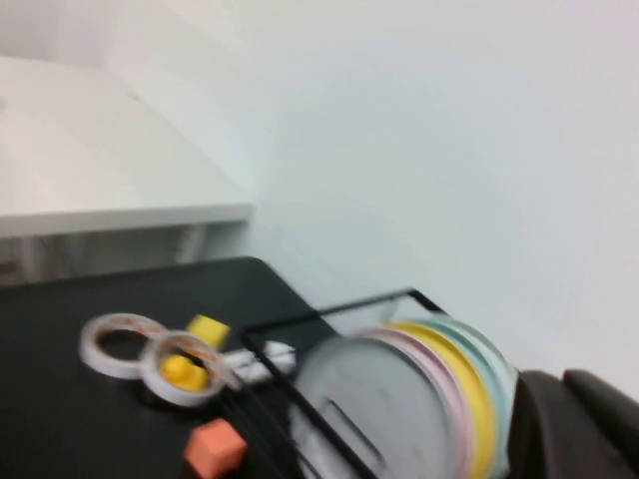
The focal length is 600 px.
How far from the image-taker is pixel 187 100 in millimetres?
1217

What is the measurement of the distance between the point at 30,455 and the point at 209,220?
563 mm

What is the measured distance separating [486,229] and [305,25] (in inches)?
17.55

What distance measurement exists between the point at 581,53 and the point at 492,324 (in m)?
0.335

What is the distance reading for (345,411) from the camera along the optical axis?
62.4 cm

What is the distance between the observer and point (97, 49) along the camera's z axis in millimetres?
1456

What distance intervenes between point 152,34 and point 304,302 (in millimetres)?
747

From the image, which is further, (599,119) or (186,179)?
(186,179)

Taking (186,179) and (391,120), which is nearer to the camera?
(391,120)

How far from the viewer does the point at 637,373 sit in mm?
658

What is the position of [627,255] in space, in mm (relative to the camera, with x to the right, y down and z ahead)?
(331, 4, 653)

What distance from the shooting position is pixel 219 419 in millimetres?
636

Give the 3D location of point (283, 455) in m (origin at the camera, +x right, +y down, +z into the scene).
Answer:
(-0.035, 0.207, 0.618)

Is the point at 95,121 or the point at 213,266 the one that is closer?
the point at 213,266

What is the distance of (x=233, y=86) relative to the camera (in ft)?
3.618

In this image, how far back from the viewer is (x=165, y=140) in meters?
1.185

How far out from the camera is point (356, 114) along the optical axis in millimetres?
888
